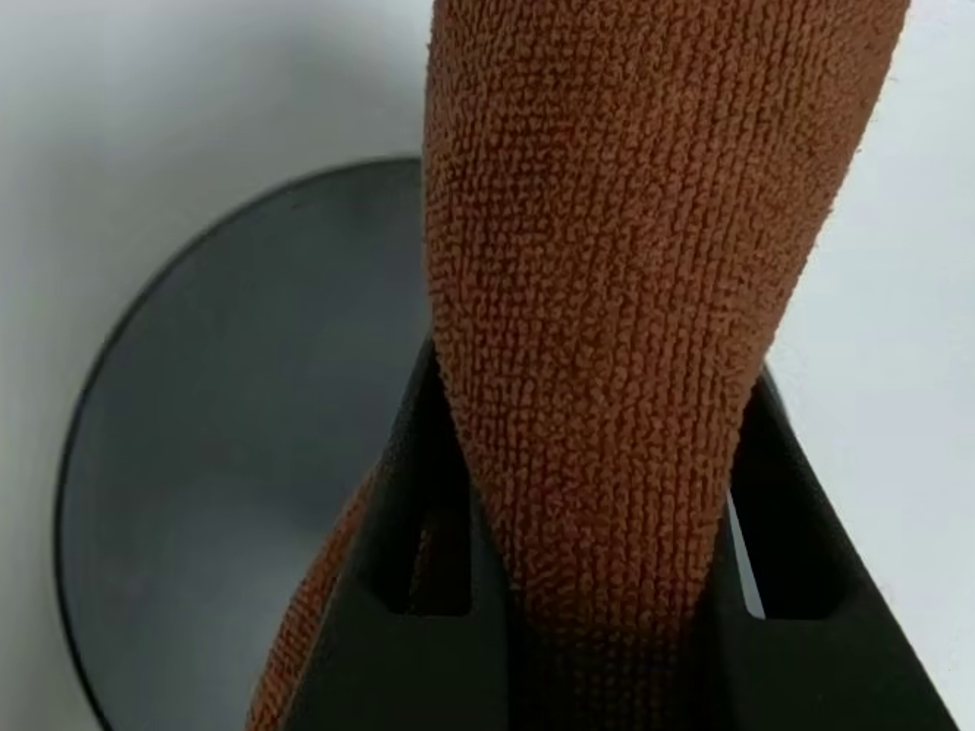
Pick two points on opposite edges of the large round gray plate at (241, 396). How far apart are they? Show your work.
Real size ≈ 17.8 cm
Opposite edges: (101, 721), (342, 169)
Size in the image = sqrt((342 - 101)^2 + (721 - 169)^2) = 602 px
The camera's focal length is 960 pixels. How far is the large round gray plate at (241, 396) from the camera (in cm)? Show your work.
Distance = focal length * real size / size in the image = 960 * 17.8 / 602 = 28.4 cm
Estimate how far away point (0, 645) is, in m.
0.273
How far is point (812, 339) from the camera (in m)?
0.346
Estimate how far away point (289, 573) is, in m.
0.285
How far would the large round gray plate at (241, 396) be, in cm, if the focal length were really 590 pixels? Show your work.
Distance = focal length * real size / size in the image = 590 * 17.8 / 602 = 17.4 cm
